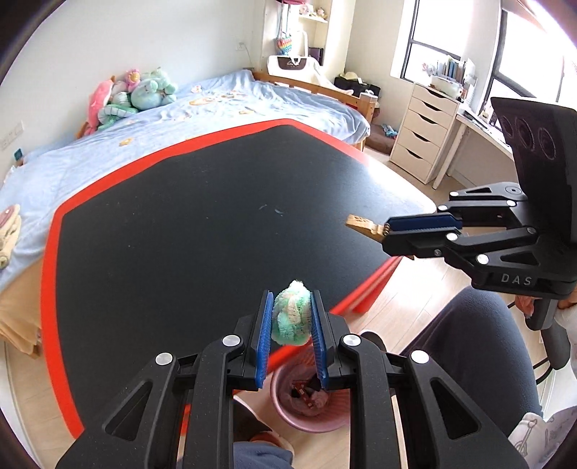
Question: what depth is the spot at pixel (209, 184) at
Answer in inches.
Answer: Looks like 14.2 inches.

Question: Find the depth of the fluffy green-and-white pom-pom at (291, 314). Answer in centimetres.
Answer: The camera is 10.6 centimetres from the fluffy green-and-white pom-pom at (291, 314).

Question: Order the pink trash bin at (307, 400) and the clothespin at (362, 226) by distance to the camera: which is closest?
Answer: Should be the clothespin.

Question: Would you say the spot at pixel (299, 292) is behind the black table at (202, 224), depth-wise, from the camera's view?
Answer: nope

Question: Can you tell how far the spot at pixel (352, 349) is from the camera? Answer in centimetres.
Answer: The depth is 7.1 centimetres.

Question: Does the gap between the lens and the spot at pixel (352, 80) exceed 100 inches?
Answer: nope

